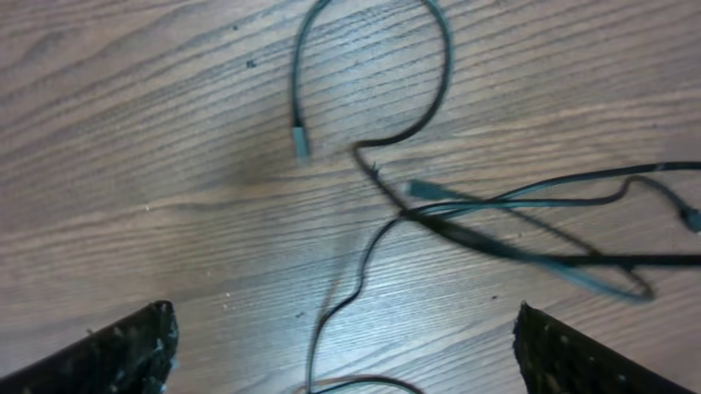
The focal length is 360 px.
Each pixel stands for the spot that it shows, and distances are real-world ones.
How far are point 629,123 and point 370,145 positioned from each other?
0.673 ft

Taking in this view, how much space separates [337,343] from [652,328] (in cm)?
29.3

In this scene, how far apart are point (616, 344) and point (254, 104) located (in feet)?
1.25

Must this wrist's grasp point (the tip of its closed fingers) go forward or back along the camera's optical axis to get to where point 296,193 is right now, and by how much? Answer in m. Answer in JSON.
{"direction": "forward", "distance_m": 0.168}

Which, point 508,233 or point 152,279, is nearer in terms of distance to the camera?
point 152,279

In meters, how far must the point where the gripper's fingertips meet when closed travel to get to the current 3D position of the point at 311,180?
0.17

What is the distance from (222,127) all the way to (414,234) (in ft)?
0.53

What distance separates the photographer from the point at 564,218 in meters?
0.29

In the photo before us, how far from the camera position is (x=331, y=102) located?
25.0 centimetres

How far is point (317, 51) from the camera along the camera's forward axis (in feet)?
0.79

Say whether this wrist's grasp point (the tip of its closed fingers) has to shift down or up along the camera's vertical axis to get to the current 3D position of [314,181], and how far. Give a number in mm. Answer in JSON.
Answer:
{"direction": "up", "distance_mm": 46}

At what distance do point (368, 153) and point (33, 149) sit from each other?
22.8cm

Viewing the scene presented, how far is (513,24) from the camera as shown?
24.9 cm

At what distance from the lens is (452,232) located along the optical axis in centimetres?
28.4

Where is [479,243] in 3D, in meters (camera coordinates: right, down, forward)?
(0.103, 0.037, 0.288)

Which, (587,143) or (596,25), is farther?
(587,143)

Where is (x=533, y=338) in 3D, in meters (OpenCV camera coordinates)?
(0.045, 0.035, 0.087)

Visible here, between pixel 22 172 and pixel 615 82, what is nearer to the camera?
pixel 22 172

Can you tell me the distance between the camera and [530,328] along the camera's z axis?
3.49 inches

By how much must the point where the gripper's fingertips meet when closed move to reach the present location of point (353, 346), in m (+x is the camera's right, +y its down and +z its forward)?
(0.002, 0.092, 0.205)

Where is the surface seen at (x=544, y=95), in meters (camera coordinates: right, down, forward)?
(0.144, -0.076, 0.264)

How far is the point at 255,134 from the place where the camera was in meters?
0.25

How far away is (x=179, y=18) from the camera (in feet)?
0.75

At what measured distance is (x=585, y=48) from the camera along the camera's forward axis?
0.26 meters

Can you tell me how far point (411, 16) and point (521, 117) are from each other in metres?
0.11
